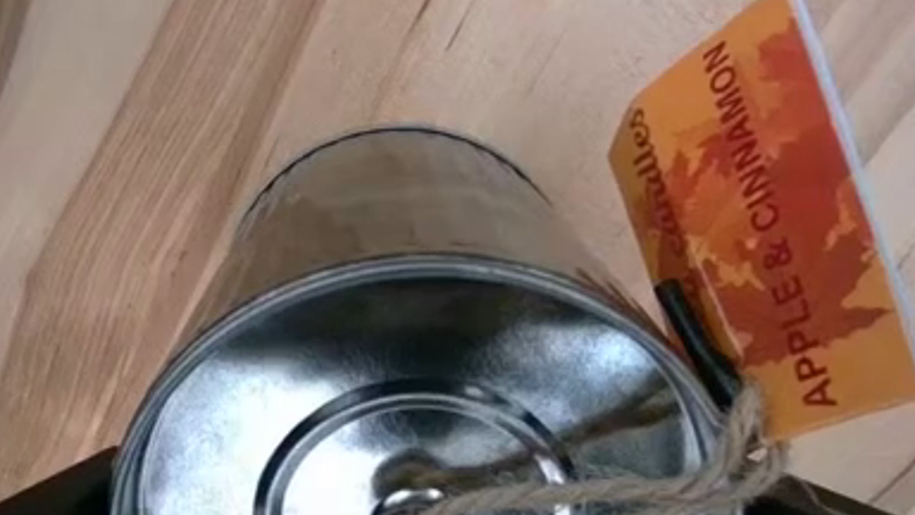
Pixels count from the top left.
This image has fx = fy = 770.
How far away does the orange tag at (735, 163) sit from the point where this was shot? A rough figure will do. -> 88 millimetres.
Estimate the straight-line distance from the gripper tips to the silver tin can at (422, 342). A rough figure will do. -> 32 millimetres.
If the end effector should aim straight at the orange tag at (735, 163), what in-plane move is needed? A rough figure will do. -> Right by 35 millimetres, then up by 46 millimetres.
